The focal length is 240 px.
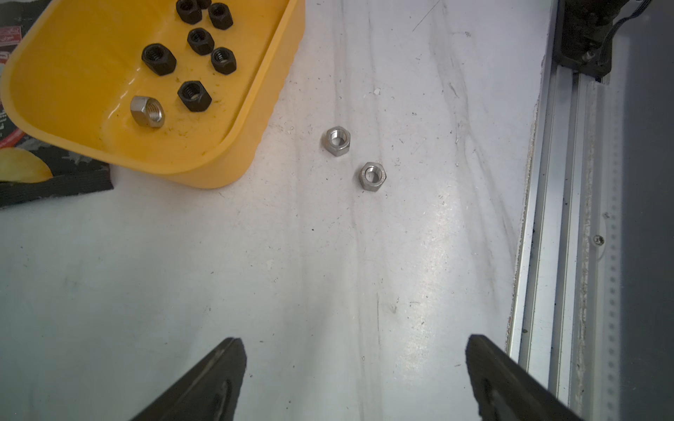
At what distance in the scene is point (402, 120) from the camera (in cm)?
25.2

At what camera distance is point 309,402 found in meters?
0.188

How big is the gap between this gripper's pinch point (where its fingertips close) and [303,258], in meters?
0.122

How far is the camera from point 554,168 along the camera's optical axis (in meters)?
0.262

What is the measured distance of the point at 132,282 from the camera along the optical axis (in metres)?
0.192

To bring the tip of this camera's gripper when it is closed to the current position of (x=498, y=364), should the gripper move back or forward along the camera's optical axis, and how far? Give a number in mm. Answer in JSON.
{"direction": "back", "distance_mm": 19}

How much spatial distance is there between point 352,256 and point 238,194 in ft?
0.385

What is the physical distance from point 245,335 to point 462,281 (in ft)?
0.648

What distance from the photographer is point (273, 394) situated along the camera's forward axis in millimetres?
186

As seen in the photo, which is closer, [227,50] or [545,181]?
[227,50]

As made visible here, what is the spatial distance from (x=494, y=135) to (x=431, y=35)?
0.135 metres

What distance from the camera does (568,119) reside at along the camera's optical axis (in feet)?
0.915

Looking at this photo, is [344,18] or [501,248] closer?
[501,248]

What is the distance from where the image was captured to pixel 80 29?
0.183m

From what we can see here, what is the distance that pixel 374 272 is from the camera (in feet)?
0.706

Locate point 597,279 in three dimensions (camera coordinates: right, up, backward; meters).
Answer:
(0.256, -0.065, -0.239)

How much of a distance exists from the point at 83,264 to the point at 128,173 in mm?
77

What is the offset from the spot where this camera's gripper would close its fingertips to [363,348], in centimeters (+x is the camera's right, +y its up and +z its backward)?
(1.5, -6.0, -10.5)

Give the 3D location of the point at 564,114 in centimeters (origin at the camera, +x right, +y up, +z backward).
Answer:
(25.9, 10.7, -28.0)

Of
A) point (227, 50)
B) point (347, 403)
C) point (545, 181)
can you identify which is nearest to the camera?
point (347, 403)

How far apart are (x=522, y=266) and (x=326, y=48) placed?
0.295 metres

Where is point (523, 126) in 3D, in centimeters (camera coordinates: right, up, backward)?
(20.2, 8.9, -26.9)

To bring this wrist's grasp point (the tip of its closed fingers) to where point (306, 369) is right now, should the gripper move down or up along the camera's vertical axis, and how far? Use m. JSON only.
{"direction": "down", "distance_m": 0.071}

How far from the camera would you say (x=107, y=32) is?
7.83 inches

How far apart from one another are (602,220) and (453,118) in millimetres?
189

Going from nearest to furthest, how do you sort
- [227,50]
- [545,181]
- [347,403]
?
[347,403], [227,50], [545,181]

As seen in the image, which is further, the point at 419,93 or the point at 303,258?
the point at 419,93
